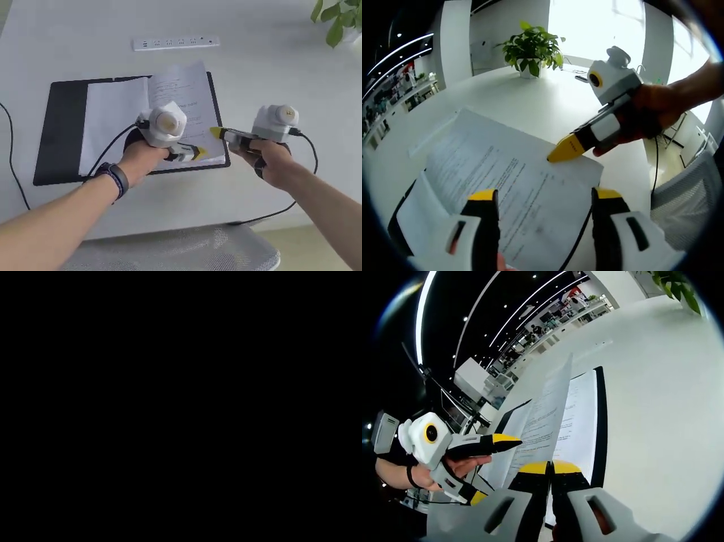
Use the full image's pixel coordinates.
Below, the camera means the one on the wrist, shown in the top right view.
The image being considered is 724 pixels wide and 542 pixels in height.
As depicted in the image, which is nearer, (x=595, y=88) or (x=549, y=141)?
(x=595, y=88)

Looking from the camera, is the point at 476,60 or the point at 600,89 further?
the point at 476,60

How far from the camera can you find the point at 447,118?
1.024 ft

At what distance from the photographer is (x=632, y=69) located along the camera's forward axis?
0.369 feet

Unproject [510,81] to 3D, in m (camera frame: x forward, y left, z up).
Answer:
(0.621, 0.195, 0.318)

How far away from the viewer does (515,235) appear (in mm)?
106

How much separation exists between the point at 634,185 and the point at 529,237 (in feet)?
0.682

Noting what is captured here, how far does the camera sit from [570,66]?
1.259 metres

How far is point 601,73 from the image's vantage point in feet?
0.451

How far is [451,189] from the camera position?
0.448 ft

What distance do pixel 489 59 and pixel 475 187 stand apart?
125.07 inches

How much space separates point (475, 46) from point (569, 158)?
3611 mm

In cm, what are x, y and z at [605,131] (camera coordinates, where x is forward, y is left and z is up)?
(11.8, -6.6, 0.4)

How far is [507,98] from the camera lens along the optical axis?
42.4 cm

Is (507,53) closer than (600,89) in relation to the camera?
No

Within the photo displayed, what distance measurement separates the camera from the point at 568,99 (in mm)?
434

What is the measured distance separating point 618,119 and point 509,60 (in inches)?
28.21
